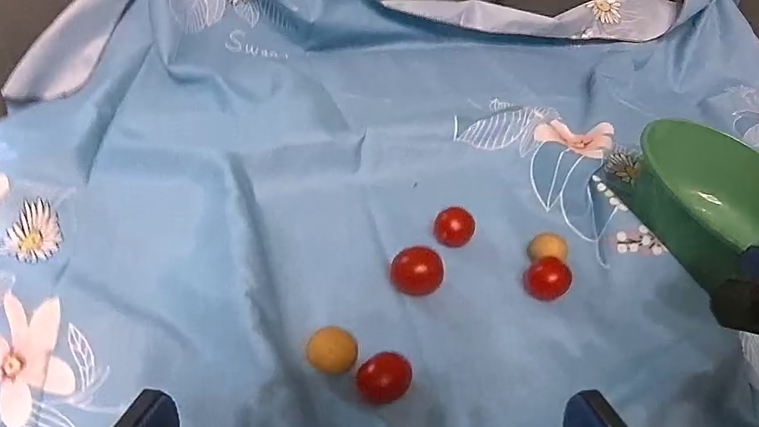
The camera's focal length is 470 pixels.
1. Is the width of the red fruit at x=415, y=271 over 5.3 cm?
no
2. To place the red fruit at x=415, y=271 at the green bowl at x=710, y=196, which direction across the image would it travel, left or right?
right
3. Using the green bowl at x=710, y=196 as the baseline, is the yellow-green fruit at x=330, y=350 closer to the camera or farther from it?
closer
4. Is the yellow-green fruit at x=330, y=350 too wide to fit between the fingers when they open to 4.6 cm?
no
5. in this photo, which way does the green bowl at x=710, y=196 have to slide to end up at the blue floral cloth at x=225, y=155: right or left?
left
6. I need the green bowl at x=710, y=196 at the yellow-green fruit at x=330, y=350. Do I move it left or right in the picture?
left
